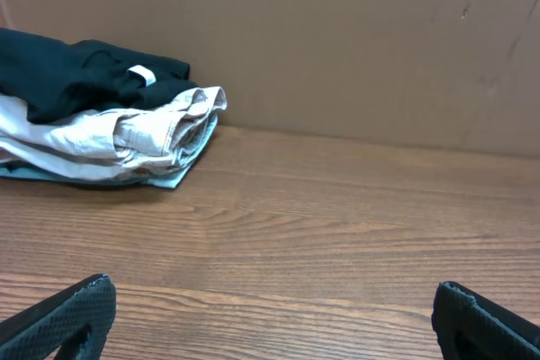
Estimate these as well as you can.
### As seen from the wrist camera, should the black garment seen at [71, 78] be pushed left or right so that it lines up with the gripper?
Right.

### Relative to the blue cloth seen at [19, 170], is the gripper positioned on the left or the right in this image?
Right.

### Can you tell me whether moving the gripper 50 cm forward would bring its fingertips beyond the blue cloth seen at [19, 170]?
Yes.

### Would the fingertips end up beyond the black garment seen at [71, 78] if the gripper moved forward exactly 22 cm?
No.

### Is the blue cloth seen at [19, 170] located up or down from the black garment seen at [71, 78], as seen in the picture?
Down.

